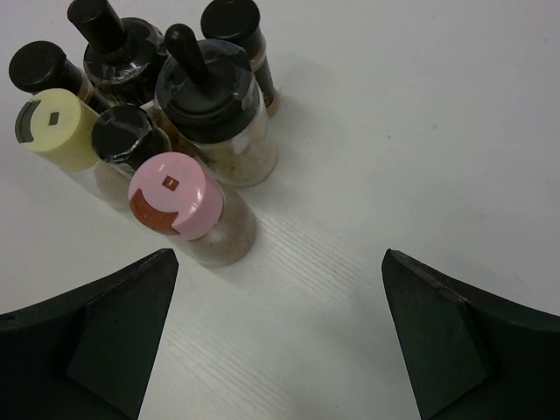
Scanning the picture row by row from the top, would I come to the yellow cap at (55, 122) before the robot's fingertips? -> Yes.
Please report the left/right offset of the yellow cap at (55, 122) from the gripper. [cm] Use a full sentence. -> The lateral move that lines the hand up with the yellow cap at (55, 122) is 14.1 centimetres left.
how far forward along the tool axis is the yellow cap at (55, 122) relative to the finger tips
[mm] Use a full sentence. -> For the fingertips to be even with the yellow cap at (55, 122), the arm must advance 100 millimetres.
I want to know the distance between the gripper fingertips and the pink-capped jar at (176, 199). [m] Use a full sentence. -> From the end effector fingertips to the pink-capped jar at (176, 199) it is 0.074 metres.
